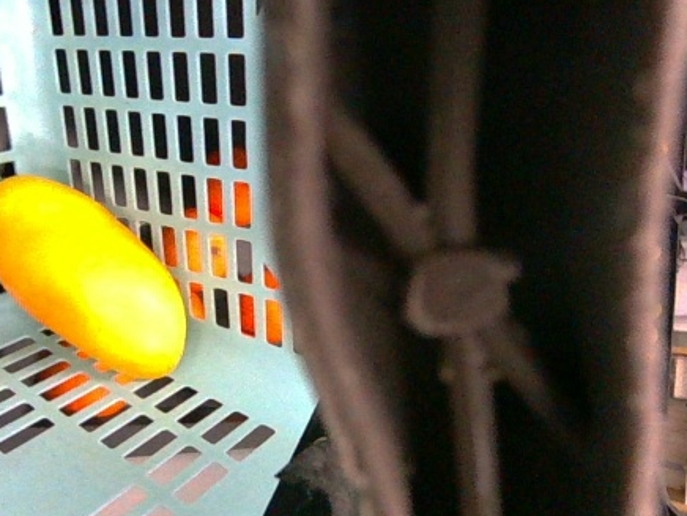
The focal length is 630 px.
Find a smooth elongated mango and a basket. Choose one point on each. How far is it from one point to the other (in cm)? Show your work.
Smooth elongated mango: pixel (62, 254), depth ≈ 29.0 cm
Basket: pixel (41, 21), depth ≈ 29.5 cm
Offset across the image ≈ 11.1 cm
Depth offset = 29.5 - 29.0 = 0.5 cm
Total distance = √(offset across the image² + depth offset²) = √(11.1² + 0.5²) = 11.1 cm
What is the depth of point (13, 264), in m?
0.293
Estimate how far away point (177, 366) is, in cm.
30.6
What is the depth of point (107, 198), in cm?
34.2
